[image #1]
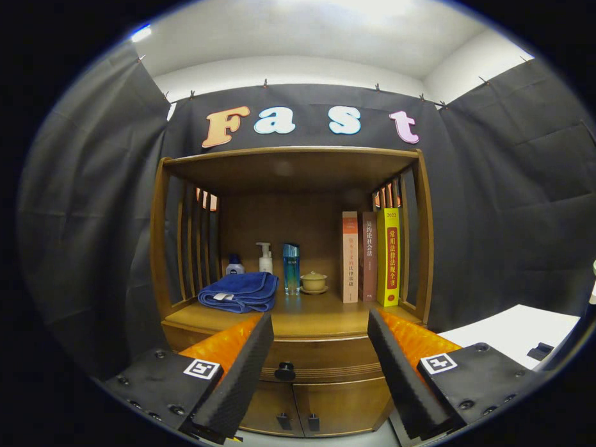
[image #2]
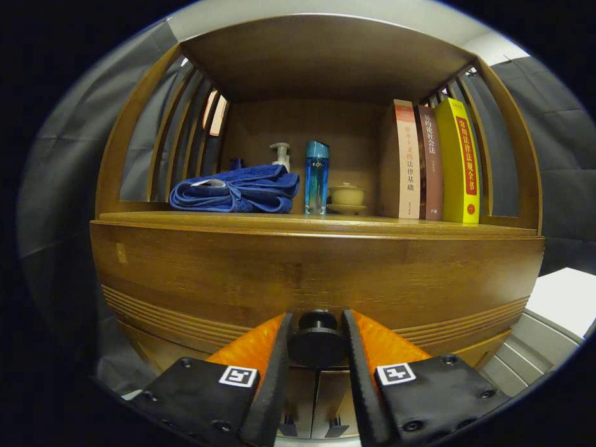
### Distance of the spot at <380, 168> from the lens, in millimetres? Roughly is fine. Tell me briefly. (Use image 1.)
Somewhere near 479 mm.

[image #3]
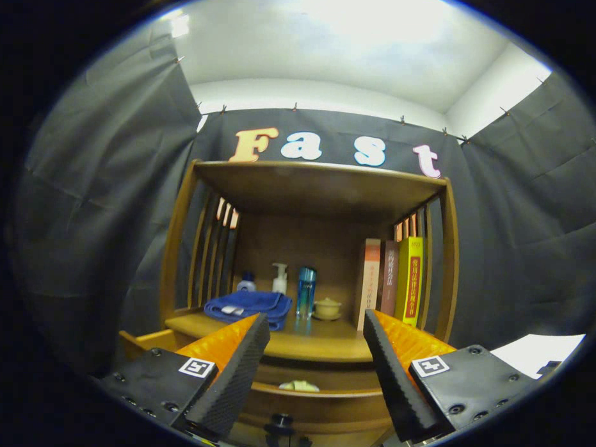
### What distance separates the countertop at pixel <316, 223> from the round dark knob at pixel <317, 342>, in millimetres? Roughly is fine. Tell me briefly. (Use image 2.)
Around 95 mm, point to point.

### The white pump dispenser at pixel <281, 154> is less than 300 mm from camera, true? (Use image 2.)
No.

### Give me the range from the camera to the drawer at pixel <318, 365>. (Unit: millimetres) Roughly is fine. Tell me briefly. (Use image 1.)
Depth: 318 mm.

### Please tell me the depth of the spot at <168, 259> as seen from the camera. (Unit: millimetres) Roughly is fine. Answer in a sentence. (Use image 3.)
The spot at <168, 259> sits about 373 mm away.

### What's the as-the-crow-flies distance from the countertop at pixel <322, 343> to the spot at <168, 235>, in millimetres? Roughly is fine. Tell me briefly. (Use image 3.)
Around 417 mm, point to point.

